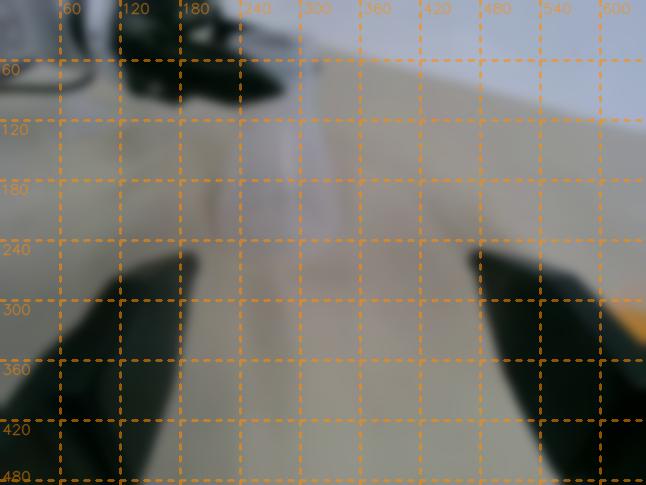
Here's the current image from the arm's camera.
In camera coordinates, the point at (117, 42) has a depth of 19.5cm.
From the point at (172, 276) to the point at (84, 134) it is 36.7cm.
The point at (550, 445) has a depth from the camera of 7.0cm.
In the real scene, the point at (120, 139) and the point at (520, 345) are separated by 40.0cm, point to point.
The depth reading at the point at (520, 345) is 7.9cm.
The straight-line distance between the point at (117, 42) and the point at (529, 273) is 21.2cm.
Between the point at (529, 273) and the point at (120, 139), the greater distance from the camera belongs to the point at (120, 139).
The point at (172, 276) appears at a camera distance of 8.4cm.
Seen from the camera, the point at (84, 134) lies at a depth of 37.5cm.
